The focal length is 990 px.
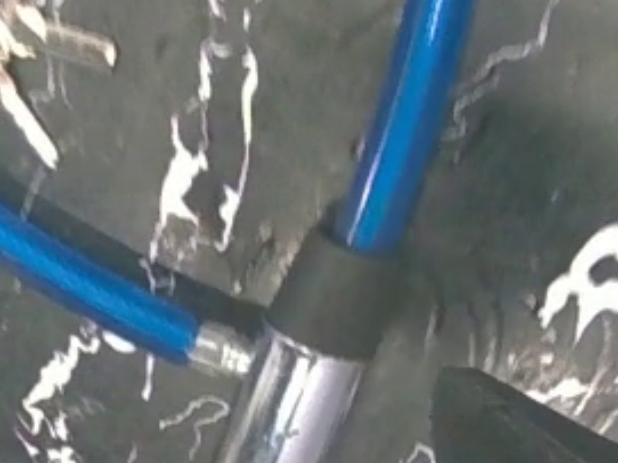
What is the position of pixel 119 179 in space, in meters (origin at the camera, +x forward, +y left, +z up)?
(0.224, 0.044, 0.012)

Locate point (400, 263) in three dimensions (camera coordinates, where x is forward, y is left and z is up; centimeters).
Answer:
(21.8, -1.9, -0.7)

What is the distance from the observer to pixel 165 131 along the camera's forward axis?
0.220 meters

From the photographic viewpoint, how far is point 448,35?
0.193 metres

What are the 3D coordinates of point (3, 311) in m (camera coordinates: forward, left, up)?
(0.237, 0.076, -0.020)

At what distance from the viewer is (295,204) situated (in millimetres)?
219

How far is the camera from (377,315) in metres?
0.204

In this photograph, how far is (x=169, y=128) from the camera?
219 millimetres

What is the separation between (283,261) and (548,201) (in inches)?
2.23

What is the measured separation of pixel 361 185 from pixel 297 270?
2.2 cm

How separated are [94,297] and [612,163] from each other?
0.111 meters

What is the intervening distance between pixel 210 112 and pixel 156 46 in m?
0.019

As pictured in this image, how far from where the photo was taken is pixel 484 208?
0.213 m

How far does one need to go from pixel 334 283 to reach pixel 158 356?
46 mm

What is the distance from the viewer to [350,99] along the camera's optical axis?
0.212 metres

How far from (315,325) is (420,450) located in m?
0.047

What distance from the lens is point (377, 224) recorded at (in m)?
0.201

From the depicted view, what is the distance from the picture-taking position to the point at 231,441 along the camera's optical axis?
8.33 inches
